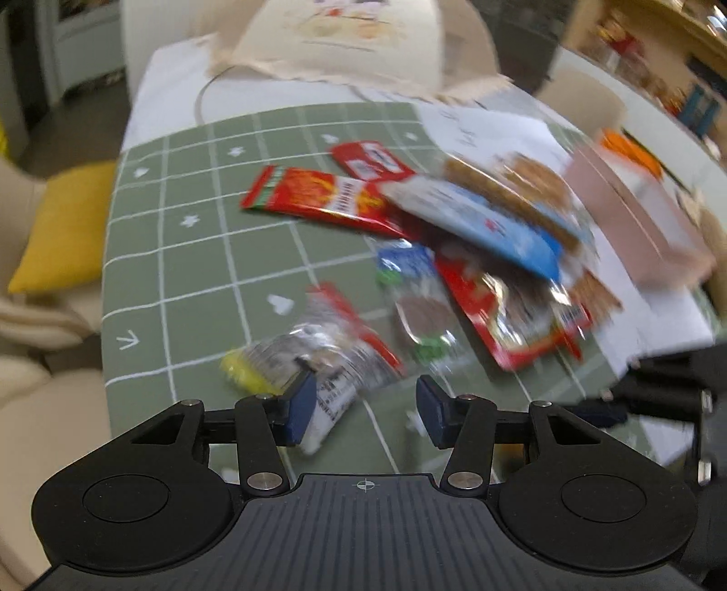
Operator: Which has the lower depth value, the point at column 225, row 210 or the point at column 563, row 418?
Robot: The point at column 563, row 418
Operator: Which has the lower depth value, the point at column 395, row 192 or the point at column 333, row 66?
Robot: The point at column 395, row 192
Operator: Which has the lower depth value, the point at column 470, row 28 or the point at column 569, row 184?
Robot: The point at column 569, row 184
